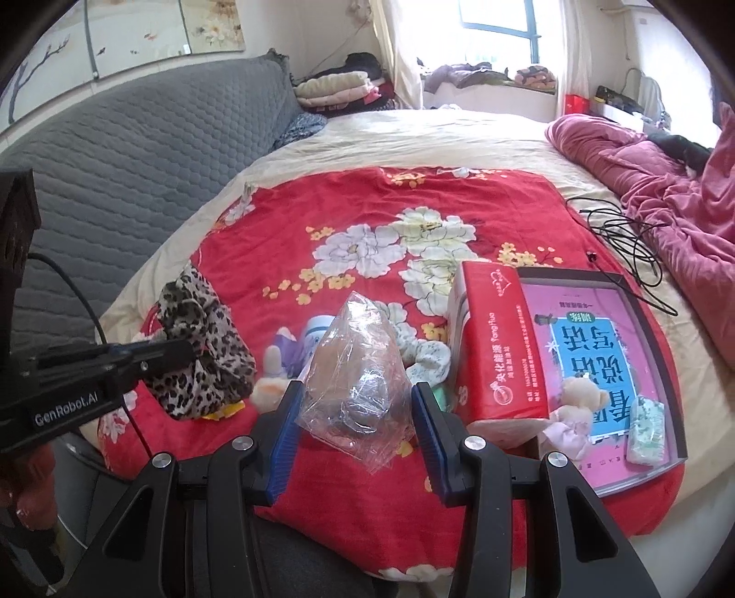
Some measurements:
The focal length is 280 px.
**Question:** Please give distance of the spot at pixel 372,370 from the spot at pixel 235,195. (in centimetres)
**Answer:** 86.0 centimetres.

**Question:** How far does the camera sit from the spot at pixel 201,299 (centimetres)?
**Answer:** 17.5 centimetres.

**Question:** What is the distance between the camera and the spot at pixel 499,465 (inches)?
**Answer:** 2.6 inches.

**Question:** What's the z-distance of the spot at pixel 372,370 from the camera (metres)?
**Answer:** 0.108 metres.

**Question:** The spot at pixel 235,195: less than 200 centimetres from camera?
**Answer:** Yes.

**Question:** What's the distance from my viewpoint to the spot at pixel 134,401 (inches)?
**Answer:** 12.3 inches.

